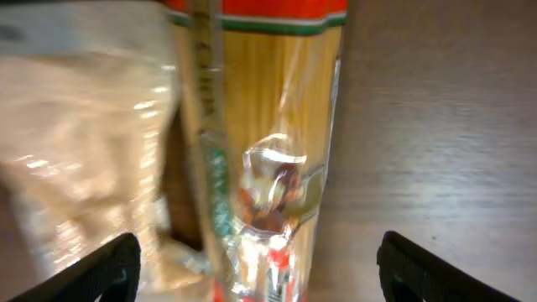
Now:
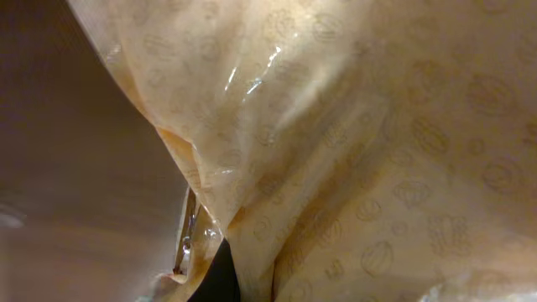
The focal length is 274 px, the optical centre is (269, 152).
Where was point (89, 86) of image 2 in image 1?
out of view
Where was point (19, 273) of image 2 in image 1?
out of view
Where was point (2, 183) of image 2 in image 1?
out of view
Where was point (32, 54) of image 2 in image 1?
out of view
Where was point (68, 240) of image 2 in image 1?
out of view
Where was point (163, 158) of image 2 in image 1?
out of view
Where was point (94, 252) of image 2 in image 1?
out of view
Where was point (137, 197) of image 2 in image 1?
out of view
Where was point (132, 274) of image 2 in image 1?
out of view
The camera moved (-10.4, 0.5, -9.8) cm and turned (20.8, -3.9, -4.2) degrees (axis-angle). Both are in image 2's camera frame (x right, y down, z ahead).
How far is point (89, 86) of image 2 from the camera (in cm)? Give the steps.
In image 1: out of view, so can't triangulate
Depth by eye ≈ 27.9 cm
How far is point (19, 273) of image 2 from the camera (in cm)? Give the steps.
In image 1: out of view, so can't triangulate
Depth by eye ≈ 33.4 cm
